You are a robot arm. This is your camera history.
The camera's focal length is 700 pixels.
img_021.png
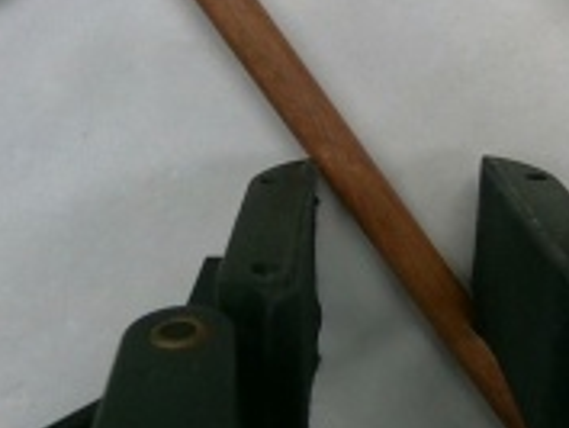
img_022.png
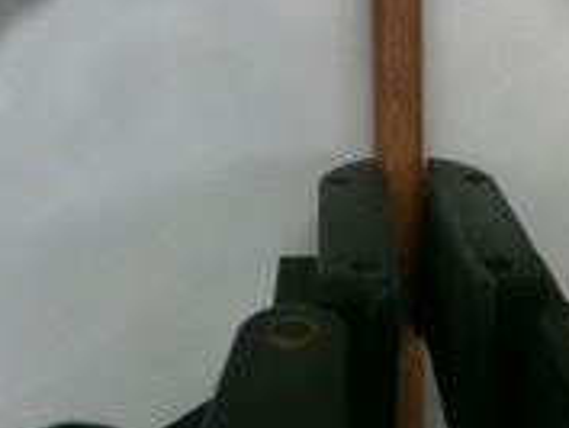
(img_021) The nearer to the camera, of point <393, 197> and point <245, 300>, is point <245, 300>.
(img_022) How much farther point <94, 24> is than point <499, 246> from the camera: 38 millimetres.
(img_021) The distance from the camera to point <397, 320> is 110 millimetres.
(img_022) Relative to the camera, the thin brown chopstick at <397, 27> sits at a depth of 100 millimetres.
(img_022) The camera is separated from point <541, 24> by 110 millimetres.
